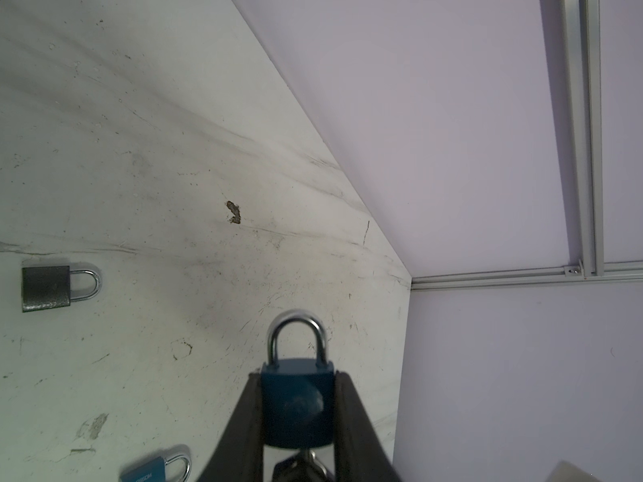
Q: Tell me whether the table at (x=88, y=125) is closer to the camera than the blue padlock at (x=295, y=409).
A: no
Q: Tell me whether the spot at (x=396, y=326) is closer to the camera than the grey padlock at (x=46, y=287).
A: no
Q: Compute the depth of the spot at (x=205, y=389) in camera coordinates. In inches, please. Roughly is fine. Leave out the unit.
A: 12
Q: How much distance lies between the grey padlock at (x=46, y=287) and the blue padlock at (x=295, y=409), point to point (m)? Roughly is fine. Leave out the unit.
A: 0.24
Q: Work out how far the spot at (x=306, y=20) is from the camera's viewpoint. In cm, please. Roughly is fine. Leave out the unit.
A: 44
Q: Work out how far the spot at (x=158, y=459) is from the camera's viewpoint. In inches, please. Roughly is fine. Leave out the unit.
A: 10
